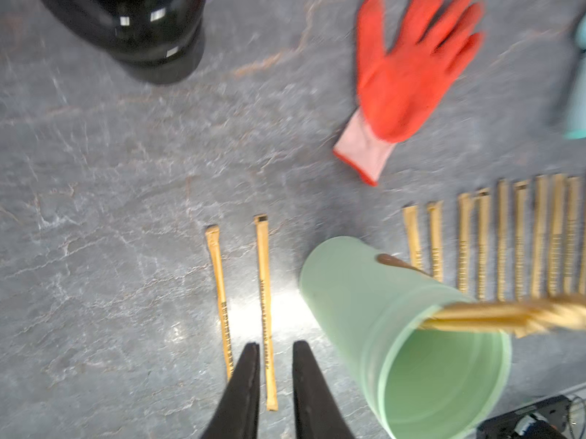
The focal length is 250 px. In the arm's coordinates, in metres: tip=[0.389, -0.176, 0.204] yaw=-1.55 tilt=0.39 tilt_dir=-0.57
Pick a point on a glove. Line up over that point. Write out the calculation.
Glove: pixel (406, 78)
Spot straight below the gripper: (233, 238)
Error right in the image ≈ 0.197 m
Error up in the image ≈ 0.167 m
Image right, in the arm's axes = (cos(yaw), sin(yaw)) = (cos(-1.55), sin(-1.55)) = (0.021, -1.000)
Image up, in the arm's axes = (-sin(yaw), cos(yaw)) = (1.000, 0.021)
Move = error right × image right + error up × image up = 0.197 × (0.021, -1.000) + 0.167 × (1.000, 0.021) = (0.171, -0.193) m
New position = tip + move = (0.389, -0.176) + (0.171, -0.193) = (0.560, -0.369) m
Distance to move = √(0.171² + (-0.193)²) = 0.258 m
Lined up already (within 0.02 m)? 0.258 ≥ 0.02, so no
